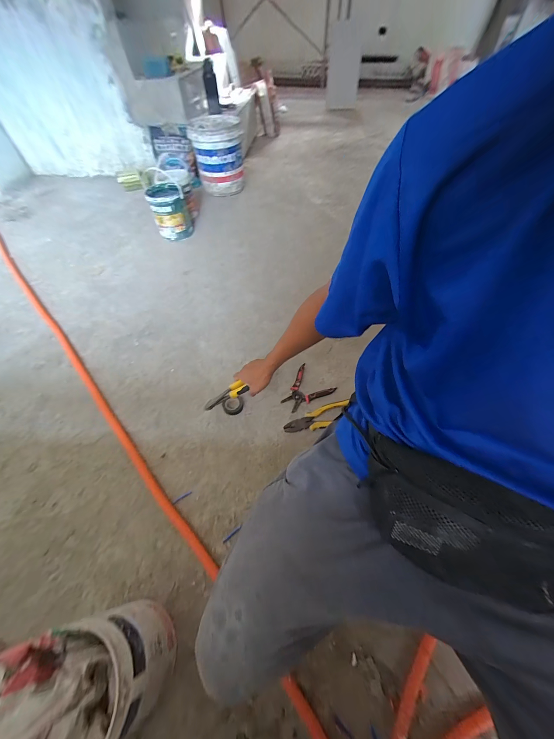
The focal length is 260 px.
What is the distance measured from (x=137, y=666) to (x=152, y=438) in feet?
1.52

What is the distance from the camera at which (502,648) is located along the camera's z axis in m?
0.28

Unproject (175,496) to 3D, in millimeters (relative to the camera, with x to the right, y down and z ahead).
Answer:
(-254, 319, 660)

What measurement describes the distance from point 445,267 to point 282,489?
1.276 feet

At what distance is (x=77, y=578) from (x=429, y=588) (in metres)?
0.70

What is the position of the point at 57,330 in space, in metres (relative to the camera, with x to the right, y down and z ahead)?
(-0.830, -0.146, 0.991)

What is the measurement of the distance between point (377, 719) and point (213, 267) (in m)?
1.36

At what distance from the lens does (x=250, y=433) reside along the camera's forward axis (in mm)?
755

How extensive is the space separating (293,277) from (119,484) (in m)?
0.98

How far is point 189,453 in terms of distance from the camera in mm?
720

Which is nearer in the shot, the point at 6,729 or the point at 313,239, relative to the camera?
the point at 6,729

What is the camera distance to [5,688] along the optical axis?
13.09 inches

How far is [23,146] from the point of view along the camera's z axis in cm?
156.8

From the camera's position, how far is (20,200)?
1.60 meters

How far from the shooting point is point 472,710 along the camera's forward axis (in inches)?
17.33

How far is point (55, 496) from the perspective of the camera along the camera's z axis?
67.4cm

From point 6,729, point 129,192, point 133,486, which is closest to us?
point 6,729

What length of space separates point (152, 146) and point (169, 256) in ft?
2.59

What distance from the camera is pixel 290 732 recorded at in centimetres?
45.0

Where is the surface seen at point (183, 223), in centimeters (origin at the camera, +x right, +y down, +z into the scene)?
(-44.8, -69.7, 125.4)

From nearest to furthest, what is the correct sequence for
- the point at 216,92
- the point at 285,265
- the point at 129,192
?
the point at 285,265
the point at 129,192
the point at 216,92

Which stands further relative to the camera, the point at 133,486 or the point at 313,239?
the point at 313,239

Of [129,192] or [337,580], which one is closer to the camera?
[337,580]
